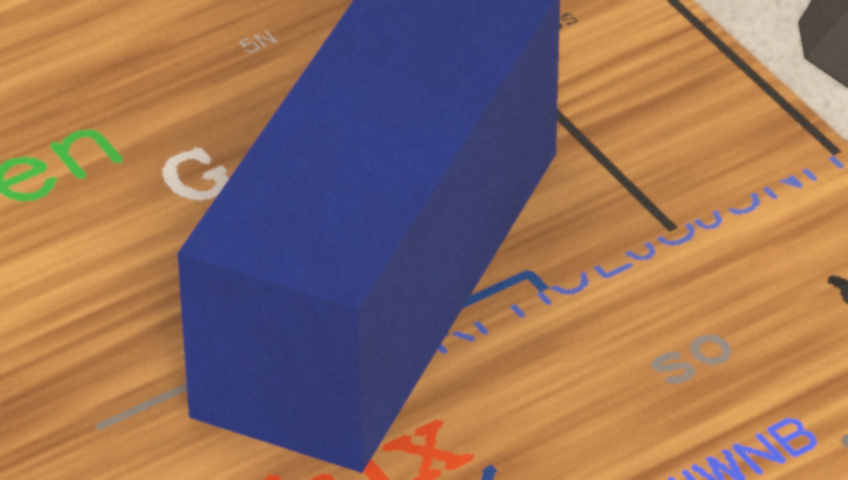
[request] What is the depth value of the block located at (366, 220), in inches? No need to be exact. Digits only.
[reply] 33
[request] Estimate, in the real 3D scene, the distance from the block located at (366, 220) to point (166, 420). Give it in inches. No need to be exact. Digits only.
[reply] 3
[request] Estimate how far point (59, 406) lies from point (313, 216) in the physical scene. Give it in inches. No need to be exact. Digits only.
[reply] 3
[request] Is distance camera to point (166, 420) smaller than 48 inches?
[reply] Yes.
[request] If I'm looking through this camera, how far away is point (107, 116), in inches? No need to be exact. Digits only.
[reply] 38
